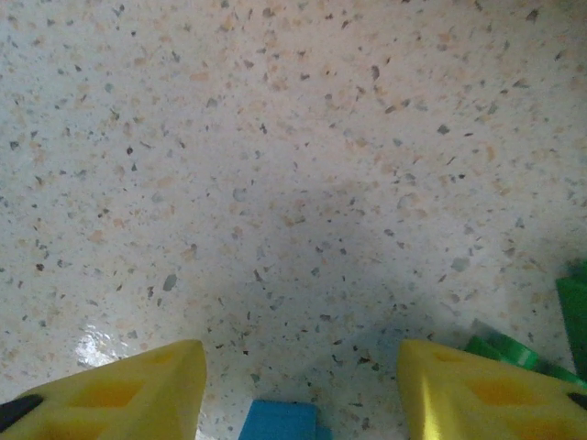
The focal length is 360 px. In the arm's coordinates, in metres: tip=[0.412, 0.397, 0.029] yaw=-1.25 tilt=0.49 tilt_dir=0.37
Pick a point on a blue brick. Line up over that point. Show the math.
Blue brick: at (280, 422)
Spot straight below the gripper: (301, 342)
Error right in the image ≈ -0.006 m
Error up in the image ≈ -0.020 m
Image right, in the arm's axes = (cos(yaw), sin(yaw)) = (cos(-1.25), sin(-1.25)) = (0.315, -0.949)
Image up, in the arm's axes = (-sin(yaw), cos(yaw)) = (0.949, 0.315)
Move = error right * image right + error up * image up = -0.006 * (0.315, -0.949) + (-0.020) * (0.949, 0.315) = (-0.021, -0.001) m
New position = tip + move = (0.412, 0.397) + (-0.021, -0.001) = (0.391, 0.396) m
Distance to move = sqrt((-0.021)^2 + (-0.001)^2) = 0.021 m
Lined up before the move (within 0.02 m)? 0.021 >= 0.02, so no
